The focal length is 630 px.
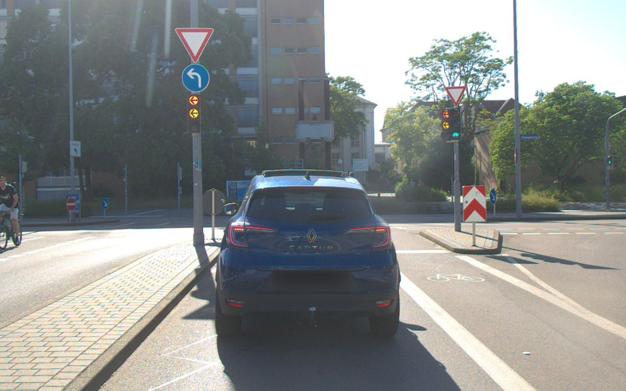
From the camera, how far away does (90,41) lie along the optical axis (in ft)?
169

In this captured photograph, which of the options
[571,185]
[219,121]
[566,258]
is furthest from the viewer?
[219,121]

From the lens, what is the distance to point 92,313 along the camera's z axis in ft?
22.0

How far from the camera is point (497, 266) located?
11259mm

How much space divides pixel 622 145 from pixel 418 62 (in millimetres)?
31150

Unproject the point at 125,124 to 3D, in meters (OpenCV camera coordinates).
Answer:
(-14.99, -5.38, 50.08)

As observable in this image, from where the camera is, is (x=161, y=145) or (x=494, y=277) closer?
(x=494, y=277)

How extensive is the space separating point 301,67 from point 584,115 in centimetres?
4320

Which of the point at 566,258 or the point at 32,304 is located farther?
the point at 566,258

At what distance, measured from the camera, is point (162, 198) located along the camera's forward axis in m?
56.5

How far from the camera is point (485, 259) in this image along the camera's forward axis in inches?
477

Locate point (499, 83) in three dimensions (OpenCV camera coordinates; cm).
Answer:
(2058, -1184, 6929)

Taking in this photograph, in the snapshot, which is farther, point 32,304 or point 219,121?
point 219,121

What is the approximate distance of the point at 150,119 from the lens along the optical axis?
50.3 m

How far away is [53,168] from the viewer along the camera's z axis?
53366 mm

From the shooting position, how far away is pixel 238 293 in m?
5.74

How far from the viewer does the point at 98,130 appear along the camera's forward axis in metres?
48.3

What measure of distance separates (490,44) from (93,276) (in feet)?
214

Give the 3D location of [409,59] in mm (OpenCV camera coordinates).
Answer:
(10552, -14184, 68227)

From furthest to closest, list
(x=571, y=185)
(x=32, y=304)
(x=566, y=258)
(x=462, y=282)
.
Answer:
(x=571, y=185)
(x=566, y=258)
(x=462, y=282)
(x=32, y=304)

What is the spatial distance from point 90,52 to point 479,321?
48.4m

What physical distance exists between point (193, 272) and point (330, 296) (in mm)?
4444

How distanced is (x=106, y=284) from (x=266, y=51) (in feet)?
240
